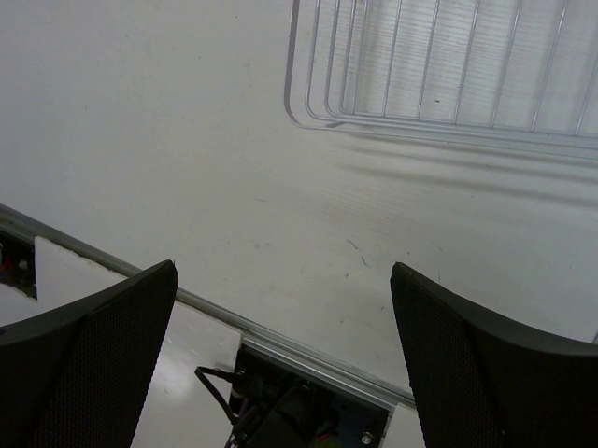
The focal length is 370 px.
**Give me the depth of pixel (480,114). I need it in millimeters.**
It's roughly 322 millimeters from the lens.

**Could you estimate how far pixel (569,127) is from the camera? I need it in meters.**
Estimated at 0.298 meters.

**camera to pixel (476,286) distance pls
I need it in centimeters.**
That's 35.3 centimeters.

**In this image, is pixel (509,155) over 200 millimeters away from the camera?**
yep

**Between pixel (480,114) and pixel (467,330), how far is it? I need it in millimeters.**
It's about 296 millimeters.

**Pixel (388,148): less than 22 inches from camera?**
yep

